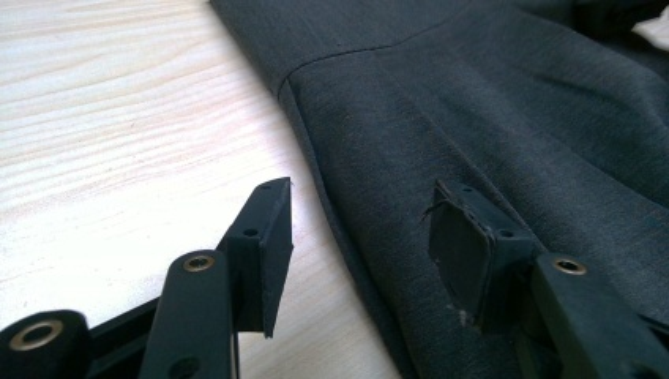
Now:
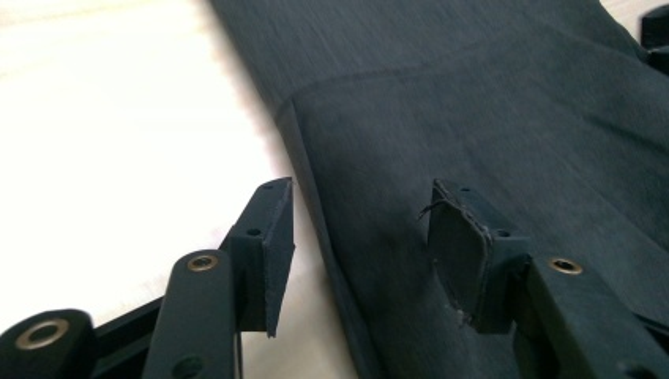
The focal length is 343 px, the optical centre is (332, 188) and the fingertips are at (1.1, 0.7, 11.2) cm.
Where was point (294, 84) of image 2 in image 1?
[287, 66]
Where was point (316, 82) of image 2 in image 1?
[306, 63]
